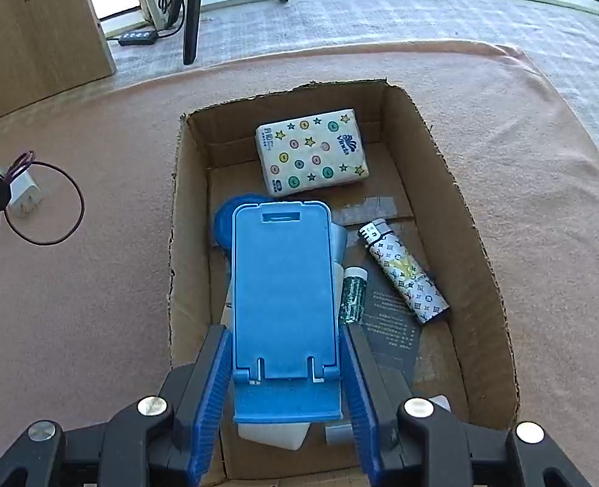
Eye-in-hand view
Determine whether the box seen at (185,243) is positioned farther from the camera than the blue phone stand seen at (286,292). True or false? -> True
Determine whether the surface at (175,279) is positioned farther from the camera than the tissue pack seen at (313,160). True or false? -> False
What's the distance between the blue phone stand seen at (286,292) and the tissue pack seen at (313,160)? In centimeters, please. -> Around 16 cm
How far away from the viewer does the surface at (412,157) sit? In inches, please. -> Around 10 in
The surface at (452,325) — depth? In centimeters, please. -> Around 23 cm
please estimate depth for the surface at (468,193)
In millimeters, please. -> Around 287 mm
